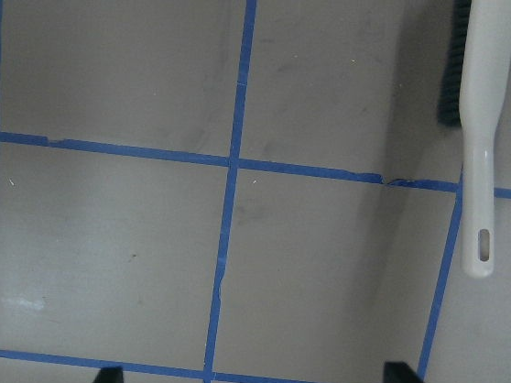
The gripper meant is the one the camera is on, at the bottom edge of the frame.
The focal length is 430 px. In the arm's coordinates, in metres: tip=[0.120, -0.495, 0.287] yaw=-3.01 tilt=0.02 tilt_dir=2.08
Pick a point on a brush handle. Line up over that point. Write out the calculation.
Brush handle: at (487, 50)
Where the gripper would land: (232, 243)
Gap right in the image ≈ 0.218 m
Gap up in the image ≈ 0.173 m
Image right, in the arm's axes = (cos(yaw), sin(yaw)) = (cos(-3.01), sin(-3.01)) = (-0.991, -0.131)
Image up, in the arm's axes = (-sin(yaw), cos(yaw)) = (0.131, -0.991)
Move = gap right × image right + gap up × image up = 0.218 × (-0.991, -0.131) + 0.173 × (0.131, -0.991) = (-0.193, -0.200) m
New position = tip + move = (0.120, -0.495) + (-0.193, -0.200) = (-0.073, -0.695) m
Distance to move = √((-0.193)² + (-0.200)²) = 0.278 m
Lined up already (within 0.02 m)? 0.278 ≥ 0.02, so no
